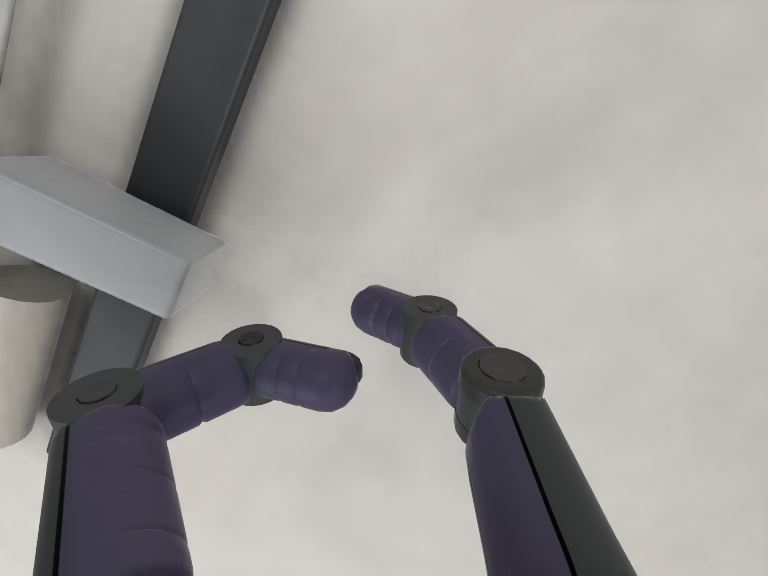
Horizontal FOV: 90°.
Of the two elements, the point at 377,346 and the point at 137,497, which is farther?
the point at 377,346

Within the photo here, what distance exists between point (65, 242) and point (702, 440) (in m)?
0.291

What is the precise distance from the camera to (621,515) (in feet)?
0.715

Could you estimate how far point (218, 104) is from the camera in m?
0.136

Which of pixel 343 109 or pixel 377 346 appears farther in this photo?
pixel 377 346

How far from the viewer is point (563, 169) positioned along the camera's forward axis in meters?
0.155

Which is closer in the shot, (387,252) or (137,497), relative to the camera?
(137,497)

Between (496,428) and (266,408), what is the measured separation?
0.484 ft

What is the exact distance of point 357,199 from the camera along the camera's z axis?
0.158 metres

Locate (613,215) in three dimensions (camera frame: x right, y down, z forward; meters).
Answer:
(0.097, -0.031, 0.161)

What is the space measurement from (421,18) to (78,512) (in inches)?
6.47

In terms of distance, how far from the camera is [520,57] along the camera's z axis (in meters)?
0.141

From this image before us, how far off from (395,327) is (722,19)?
16.3 centimetres

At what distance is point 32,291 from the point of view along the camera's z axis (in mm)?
152

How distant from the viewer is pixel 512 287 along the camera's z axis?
0.563 ft

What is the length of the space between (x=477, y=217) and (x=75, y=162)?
16.5 centimetres

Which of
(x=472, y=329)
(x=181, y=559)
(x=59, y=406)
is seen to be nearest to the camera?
(x=181, y=559)

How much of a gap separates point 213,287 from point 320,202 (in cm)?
6.2

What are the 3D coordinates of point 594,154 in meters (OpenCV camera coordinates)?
(0.084, -0.054, 0.153)

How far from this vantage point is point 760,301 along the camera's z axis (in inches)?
6.87

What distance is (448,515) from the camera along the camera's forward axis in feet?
0.713

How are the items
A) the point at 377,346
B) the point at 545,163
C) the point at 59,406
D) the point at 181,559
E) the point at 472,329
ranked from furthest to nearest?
the point at 377,346 → the point at 545,163 → the point at 472,329 → the point at 59,406 → the point at 181,559

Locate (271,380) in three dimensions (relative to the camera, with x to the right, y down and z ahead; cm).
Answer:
(-2.8, 2.3, 9.5)
